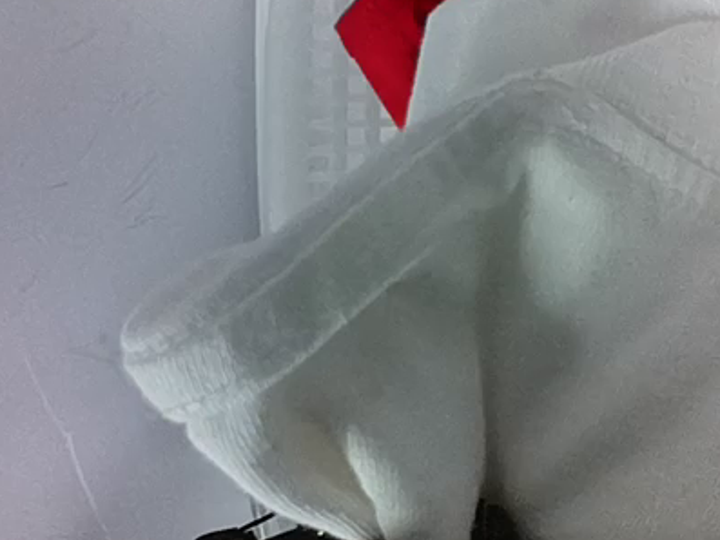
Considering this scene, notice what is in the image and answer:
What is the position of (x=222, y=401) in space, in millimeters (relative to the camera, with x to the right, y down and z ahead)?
(-19, 18, 83)

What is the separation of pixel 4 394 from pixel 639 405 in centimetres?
59.8

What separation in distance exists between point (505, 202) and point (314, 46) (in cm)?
14.9

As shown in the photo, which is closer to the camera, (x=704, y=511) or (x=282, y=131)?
(x=704, y=511)

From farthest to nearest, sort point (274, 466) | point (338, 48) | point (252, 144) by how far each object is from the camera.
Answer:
point (252, 144) → point (338, 48) → point (274, 466)

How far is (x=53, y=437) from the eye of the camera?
0.574m

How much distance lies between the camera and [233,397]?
83mm

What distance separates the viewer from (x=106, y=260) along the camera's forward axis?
542mm

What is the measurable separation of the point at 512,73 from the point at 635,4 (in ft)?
0.086

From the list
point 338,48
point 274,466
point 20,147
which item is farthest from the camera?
point 20,147

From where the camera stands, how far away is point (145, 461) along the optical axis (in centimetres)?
63.3

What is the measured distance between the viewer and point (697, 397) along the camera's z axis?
0.286 ft

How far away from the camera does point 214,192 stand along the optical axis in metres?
0.566

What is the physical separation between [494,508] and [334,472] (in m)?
0.027

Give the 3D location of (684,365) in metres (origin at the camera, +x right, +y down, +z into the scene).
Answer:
(0.051, 0.016, 0.089)

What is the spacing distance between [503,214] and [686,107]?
0.035m

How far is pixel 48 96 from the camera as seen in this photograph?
1.533 ft

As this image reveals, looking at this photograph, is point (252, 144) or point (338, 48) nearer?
point (338, 48)

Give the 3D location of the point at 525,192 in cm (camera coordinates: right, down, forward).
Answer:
(2.7, -1.3, 10.1)

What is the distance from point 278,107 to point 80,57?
1.084ft

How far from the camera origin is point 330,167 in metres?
0.243

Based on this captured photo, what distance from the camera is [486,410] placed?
97 mm

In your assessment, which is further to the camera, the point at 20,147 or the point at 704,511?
the point at 20,147
